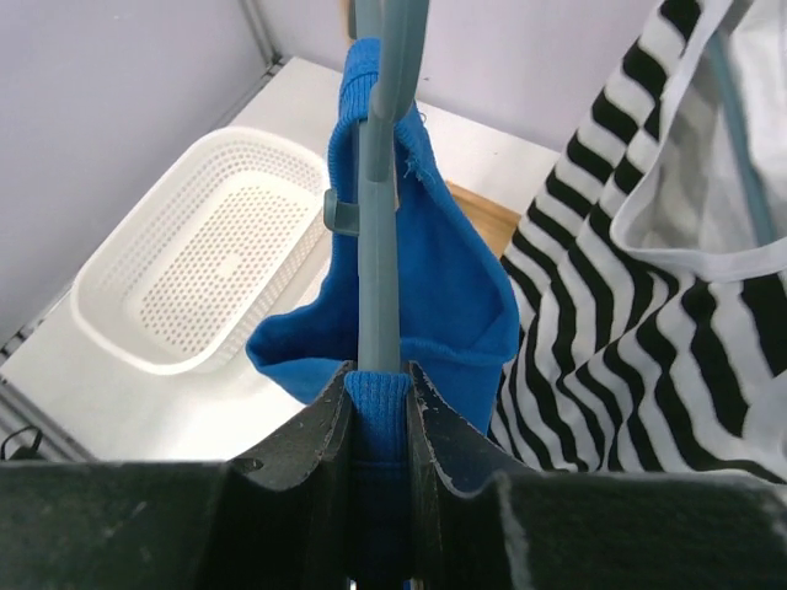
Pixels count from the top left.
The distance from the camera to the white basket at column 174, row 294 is 0.69 meters.
